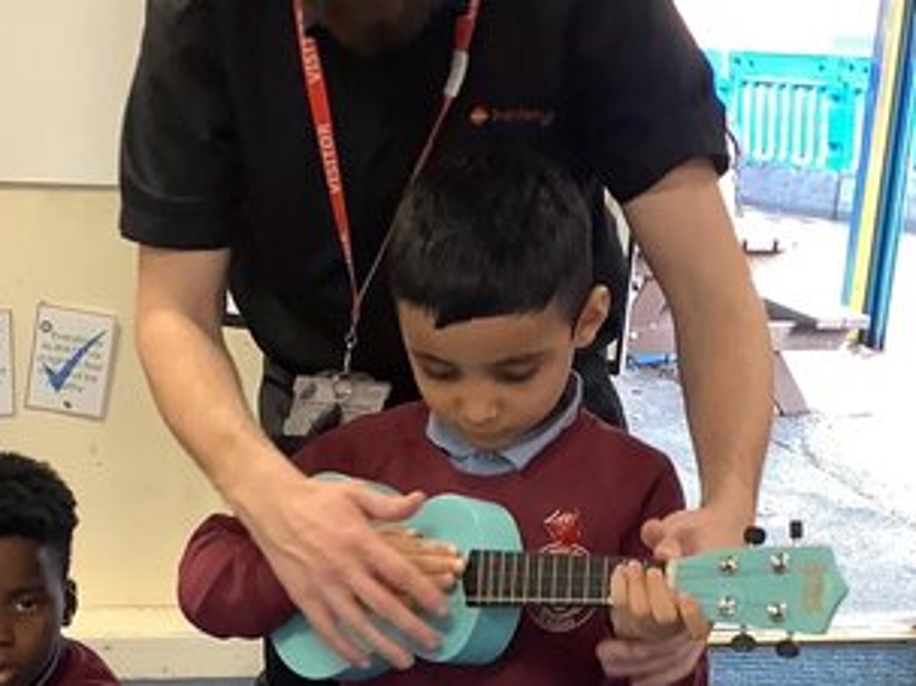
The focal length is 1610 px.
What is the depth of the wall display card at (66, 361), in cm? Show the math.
Opposite edges: (79, 308), (64, 415)
Physical span ≈ 23.7 cm
Span in pixels = √((79 - 64)² + (415 - 308)²) = 108 px
Distance = focal length × physical span / span in pixels = 1610 × 23.7 / 108 = 353.3 cm
